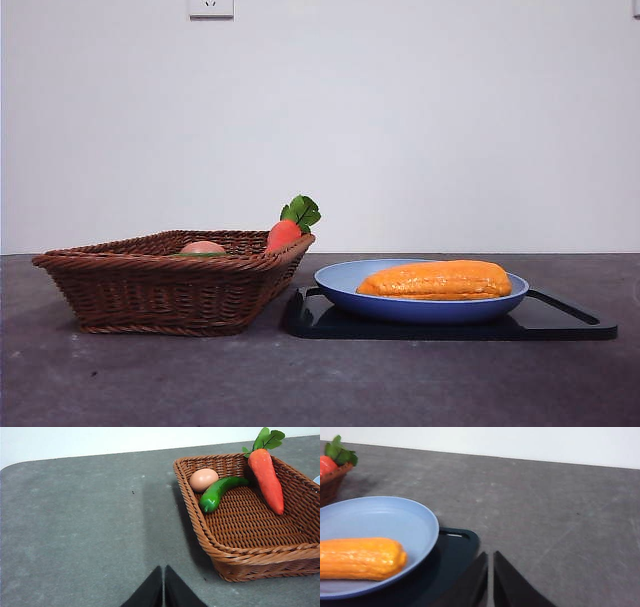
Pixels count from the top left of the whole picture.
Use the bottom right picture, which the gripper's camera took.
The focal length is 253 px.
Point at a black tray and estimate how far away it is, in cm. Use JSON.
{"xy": [447, 558], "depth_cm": 33.6}
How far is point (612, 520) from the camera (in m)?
0.446
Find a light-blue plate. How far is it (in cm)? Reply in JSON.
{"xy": [377, 518], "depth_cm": 39.4}
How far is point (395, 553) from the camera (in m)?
0.283
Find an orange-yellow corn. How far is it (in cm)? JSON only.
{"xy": [355, 559], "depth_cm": 27.3}
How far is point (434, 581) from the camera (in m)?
0.299
